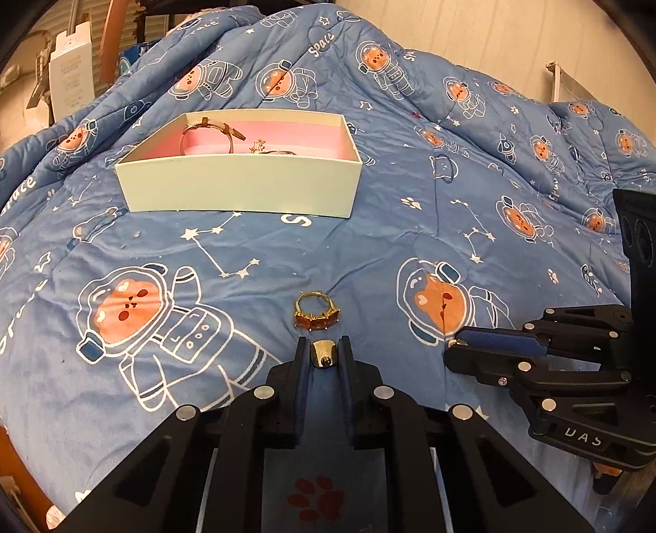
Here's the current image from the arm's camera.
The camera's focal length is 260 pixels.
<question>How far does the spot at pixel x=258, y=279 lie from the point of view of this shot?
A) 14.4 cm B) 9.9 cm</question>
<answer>A</answer>
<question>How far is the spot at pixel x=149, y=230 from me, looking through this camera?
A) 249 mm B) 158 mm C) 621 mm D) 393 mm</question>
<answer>B</answer>
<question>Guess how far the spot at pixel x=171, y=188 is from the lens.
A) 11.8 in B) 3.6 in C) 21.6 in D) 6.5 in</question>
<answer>D</answer>
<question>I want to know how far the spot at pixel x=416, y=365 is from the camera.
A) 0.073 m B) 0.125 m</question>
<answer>B</answer>
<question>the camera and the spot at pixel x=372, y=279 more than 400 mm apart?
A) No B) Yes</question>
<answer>A</answer>
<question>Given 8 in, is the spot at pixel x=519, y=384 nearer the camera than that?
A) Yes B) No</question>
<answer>A</answer>
